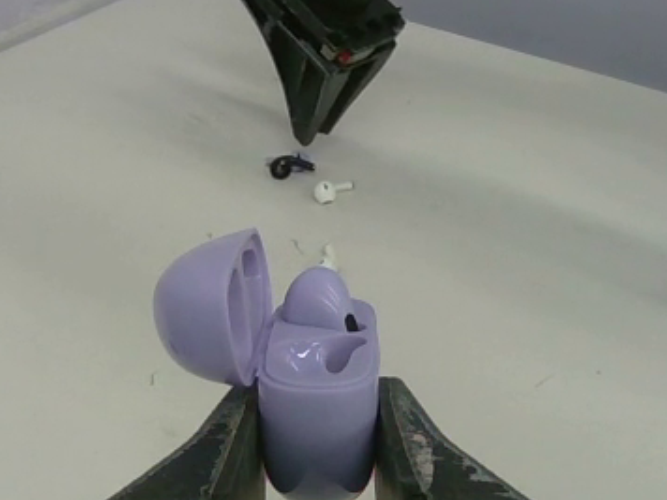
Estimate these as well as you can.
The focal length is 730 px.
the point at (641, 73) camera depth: 73.5 cm
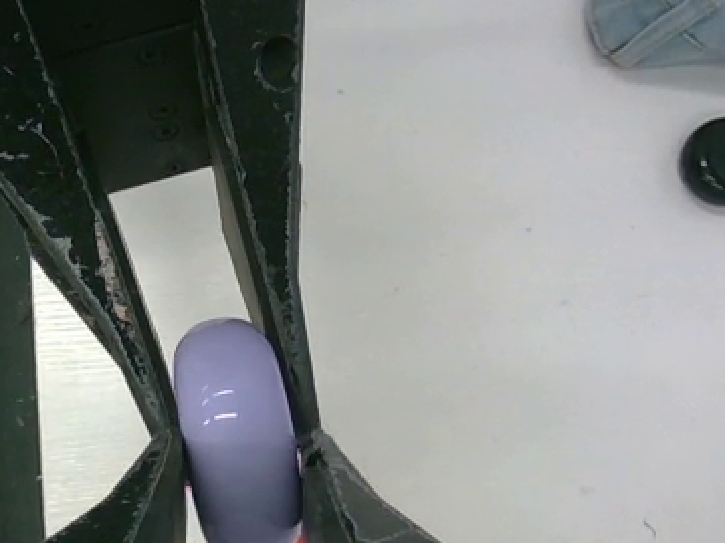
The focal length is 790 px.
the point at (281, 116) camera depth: 14.6 cm
